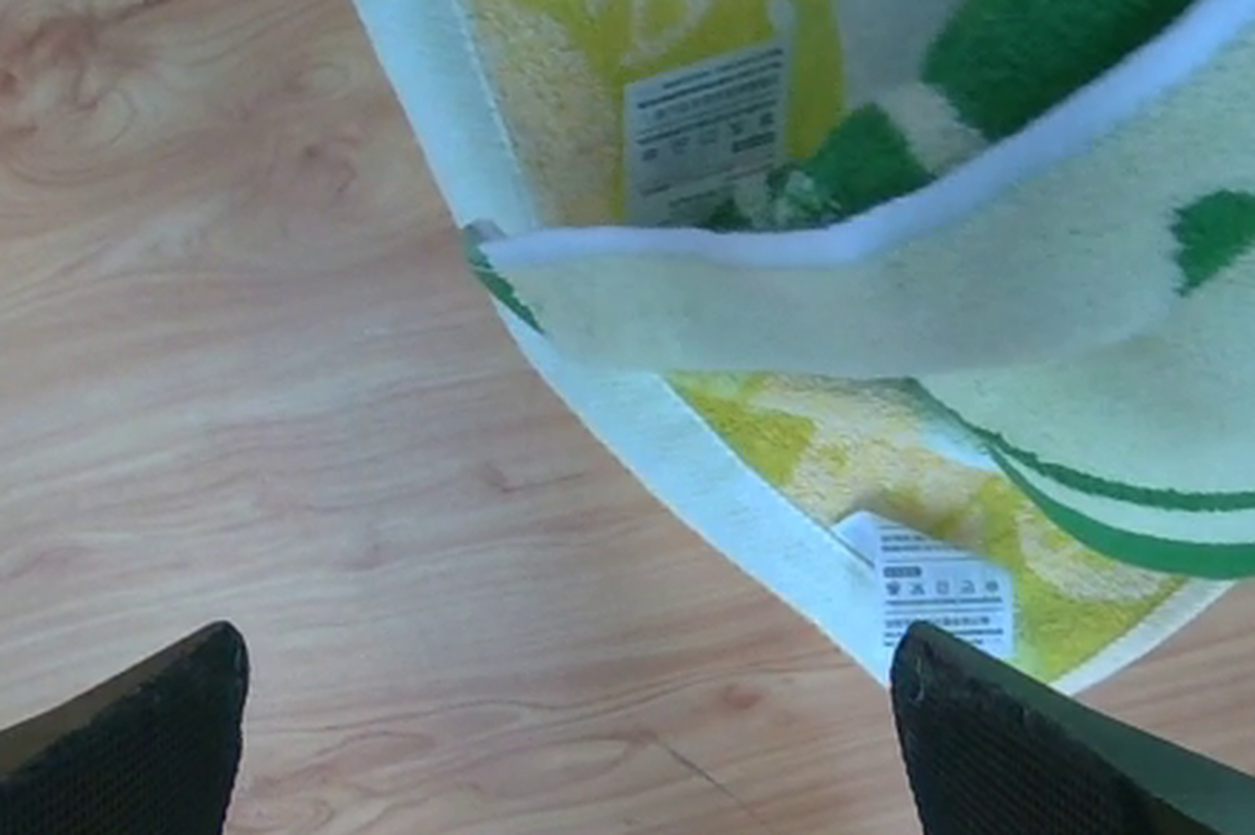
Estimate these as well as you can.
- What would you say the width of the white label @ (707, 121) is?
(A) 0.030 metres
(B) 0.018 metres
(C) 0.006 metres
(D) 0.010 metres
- A
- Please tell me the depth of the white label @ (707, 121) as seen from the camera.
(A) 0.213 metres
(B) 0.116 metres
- A
